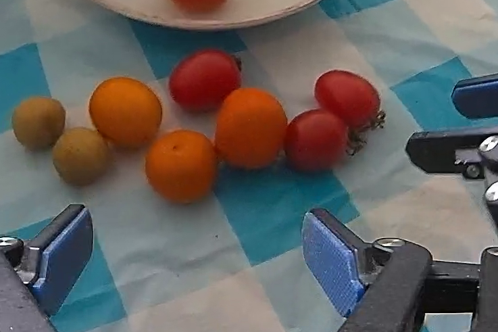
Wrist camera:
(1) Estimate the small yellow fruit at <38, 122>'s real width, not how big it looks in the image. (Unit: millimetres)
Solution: Around 27 mm
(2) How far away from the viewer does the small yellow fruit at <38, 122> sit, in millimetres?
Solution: Around 233 mm
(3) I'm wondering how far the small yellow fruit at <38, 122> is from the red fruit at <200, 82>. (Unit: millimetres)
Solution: Around 80 mm
